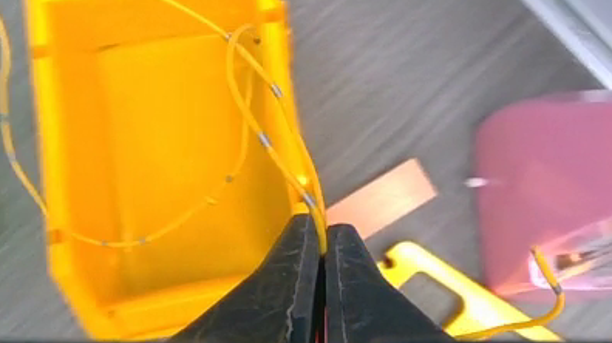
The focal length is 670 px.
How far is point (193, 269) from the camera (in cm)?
37.5
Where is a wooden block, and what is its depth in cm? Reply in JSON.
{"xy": [391, 196], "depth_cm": 37.7}
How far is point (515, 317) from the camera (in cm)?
36.5
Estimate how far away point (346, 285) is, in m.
0.103
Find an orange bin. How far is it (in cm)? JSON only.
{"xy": [136, 112], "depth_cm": 38.7}
